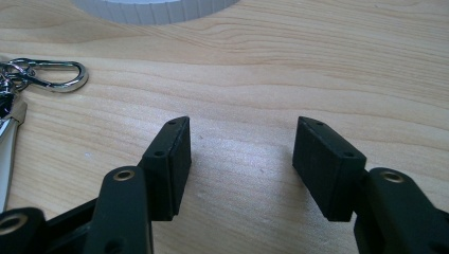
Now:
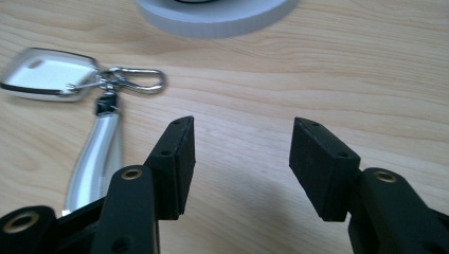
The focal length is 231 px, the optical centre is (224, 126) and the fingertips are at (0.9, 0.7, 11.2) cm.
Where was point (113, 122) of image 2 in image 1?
[6, 130]
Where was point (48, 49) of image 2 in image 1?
out of view
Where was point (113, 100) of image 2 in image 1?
[9, 101]
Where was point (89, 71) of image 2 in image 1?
out of view
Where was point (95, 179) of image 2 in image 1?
out of view
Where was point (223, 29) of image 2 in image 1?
[164, 12]
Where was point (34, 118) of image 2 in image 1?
out of view
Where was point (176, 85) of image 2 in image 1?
[99, 81]
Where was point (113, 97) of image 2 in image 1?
[10, 98]
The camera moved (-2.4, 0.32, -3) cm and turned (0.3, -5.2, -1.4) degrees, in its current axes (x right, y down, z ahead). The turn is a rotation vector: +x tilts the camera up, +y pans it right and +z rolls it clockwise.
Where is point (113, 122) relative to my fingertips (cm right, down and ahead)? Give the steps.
Match in image 1: (6, 130)
Lens distortion: small
Corrected for the turn = (6, 130) rotated by (-0.3, 5.2, 1.4) degrees = (43, 126)
Parallax in x = 43 - 113 = -70 px
Pixels from centre = 43 - 224 = -181 px
Depth = (focal length * move right - pixels from centre * move ahead) / parallax = (231 * (-2.4) - (-181) * (-3)) / (-70) = (-554.4 - 543) / (-70) = -1097.4 / (-70) = 15.7 cm
Right of the camera = (x - centre x) * depth / focal length = (113 - 224) * 15.7 / 231 = -7.5 cm
Down from the camera = (y - centre y) * depth / focal length = (122 - 126) * 15.7 / 231 = -0.3 cm
Offset = (right, down, depth) - fingertips = (-7.5, -0.3, 15.7) - (0.9, 0.7, 11.2) = (-8.4, -1.0, 4.5) cm
If I closed now, would that point be between the fingertips? no
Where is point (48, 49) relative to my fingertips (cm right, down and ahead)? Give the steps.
Match in image 1: out of view, so can't triangulate
Depth by eye ~ 18.3 cm
Right of the camera ~ -14.1 cm
Down from the camera ~ -6.2 cm
Offset = (right, down, depth) - fingertips = (-14.1, -6.2, 18.3) - (0.9, 0.7, 11.2) = (-15.0, -6.9, 7.1) cm
If I closed now, would that point be between the fingertips? no
